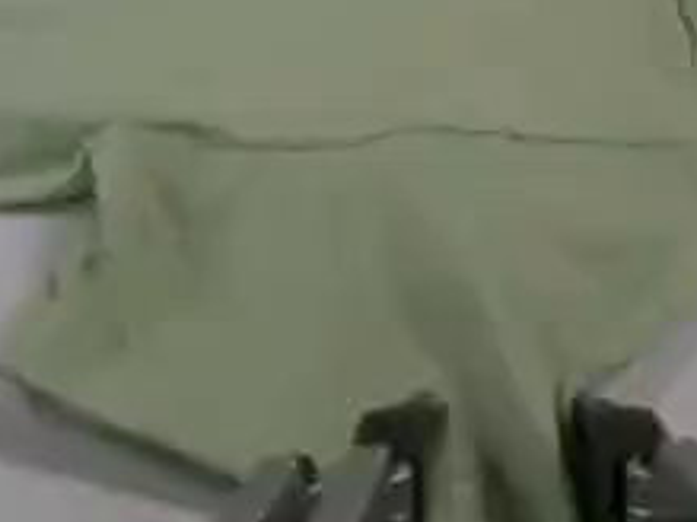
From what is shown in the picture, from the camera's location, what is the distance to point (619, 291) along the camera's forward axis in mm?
251

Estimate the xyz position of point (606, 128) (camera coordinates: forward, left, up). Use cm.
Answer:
(30.8, -7.8, 3.9)

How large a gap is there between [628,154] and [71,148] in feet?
0.510

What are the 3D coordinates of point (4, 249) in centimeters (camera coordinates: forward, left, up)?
(26.7, 8.2, 0.3)

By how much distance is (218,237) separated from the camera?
26.4 centimetres

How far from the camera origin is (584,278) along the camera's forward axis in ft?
0.827

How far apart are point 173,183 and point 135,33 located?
9.2 cm

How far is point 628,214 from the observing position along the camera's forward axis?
275 mm

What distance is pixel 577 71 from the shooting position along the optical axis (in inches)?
13.14

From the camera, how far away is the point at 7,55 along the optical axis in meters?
0.335

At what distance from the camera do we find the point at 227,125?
306 mm

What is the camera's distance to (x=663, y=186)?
0.285 m

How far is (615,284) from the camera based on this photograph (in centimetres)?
25.3

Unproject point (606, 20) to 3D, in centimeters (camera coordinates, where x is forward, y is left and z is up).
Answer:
(36.3, -9.2, 8.5)

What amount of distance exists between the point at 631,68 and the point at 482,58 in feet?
0.162
